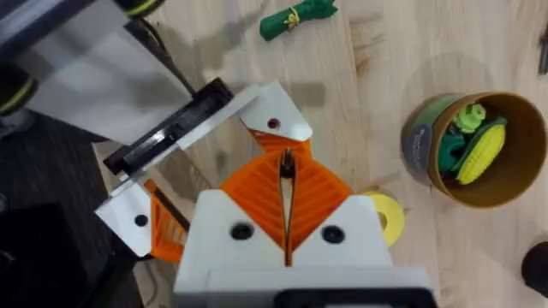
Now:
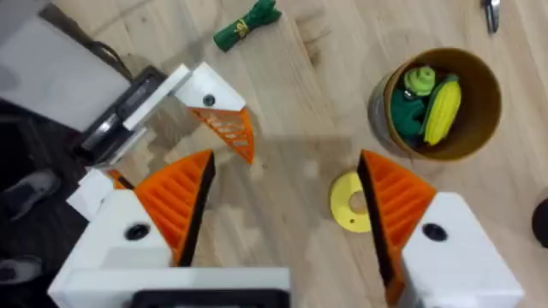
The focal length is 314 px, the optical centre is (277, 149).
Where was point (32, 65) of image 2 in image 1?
[95, 83]
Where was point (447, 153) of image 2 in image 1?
[476, 195]
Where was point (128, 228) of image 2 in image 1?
on the gripper
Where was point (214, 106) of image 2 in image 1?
[278, 132]
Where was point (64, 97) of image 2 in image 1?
[119, 113]
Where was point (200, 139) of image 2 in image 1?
[223, 132]
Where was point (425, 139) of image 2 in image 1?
[458, 177]
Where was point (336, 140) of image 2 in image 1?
[364, 157]
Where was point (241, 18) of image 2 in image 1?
[294, 7]
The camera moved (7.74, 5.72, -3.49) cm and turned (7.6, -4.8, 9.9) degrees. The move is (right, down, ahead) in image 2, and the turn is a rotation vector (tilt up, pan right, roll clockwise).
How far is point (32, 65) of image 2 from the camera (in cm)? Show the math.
In image 1: (95, 83)
Lens distortion: small
Corrected for the turn = (95, 83) rotated by (-7.6, 4.8, -9.9) degrees = (126, 155)
Parallax in x = 126 − 32 = 94 px
Pixels from centre = 126 − 277 = -151 px
Depth = (focal length × move right − pixels from centre × move ahead) / parallax = (314 × 7.74 − (-151) × (-3.49)) / 94 = (2430.36 − 526.99) / 94 = 1903.37 / 94 = 20.2 cm
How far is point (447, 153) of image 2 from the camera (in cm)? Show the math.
In image 1: (476, 195)
Lens distortion: small
Corrected for the turn = (476, 195) rotated by (-7.6, 4.8, -9.9) degrees = (529, 202)
Parallax in x = 529 − 447 = 82 px
Pixels from centre = 529 − 277 = 252 px
Depth = (focal length × move right − pixels from centre × move ahead) / parallax = (314 × 7.74 − 252 × (-3.49)) / 82 = (2430.36 − (-879.48)) / 82 = 3309.84 / 82 = 40.4 cm
